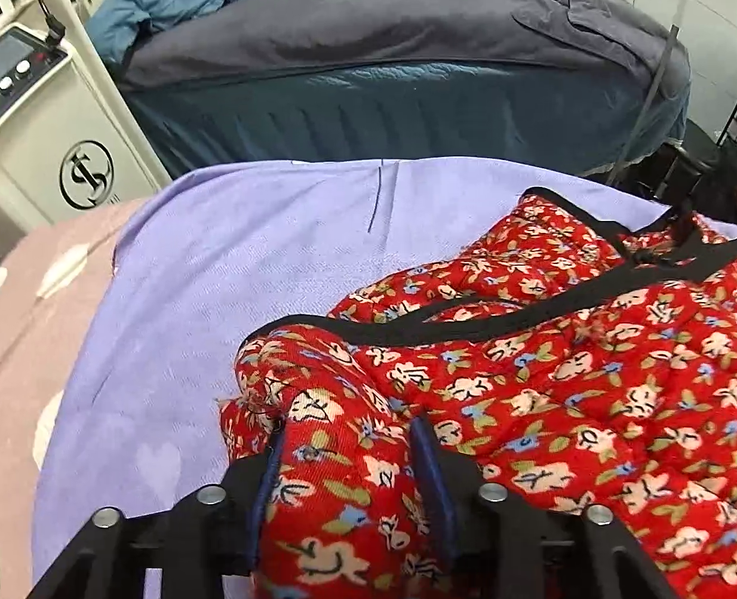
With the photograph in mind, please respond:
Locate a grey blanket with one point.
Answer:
[383, 30]

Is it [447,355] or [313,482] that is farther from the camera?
[447,355]

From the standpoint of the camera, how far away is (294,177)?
281 mm

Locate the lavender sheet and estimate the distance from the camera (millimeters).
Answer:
[246, 262], 233 millimeters

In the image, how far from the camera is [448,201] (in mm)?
243

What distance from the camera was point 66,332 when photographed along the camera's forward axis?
221 mm

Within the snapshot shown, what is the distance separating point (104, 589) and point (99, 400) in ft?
0.64

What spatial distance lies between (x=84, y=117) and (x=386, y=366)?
709 mm

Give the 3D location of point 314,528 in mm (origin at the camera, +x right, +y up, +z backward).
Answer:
(-13, -57, -78)

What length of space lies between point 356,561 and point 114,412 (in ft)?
0.62

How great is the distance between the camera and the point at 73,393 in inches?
7.35

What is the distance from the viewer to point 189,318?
21.3 cm

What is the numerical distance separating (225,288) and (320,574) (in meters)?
0.19

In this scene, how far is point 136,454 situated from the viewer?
0.552 feet

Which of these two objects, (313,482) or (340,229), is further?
(340,229)

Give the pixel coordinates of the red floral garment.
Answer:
(591, 394)

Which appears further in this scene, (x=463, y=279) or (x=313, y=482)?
(x=463, y=279)

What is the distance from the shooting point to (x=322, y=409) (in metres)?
0.11

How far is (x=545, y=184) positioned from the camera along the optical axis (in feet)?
0.80

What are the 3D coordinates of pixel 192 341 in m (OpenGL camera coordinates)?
(-0.108, -0.024, -0.205)
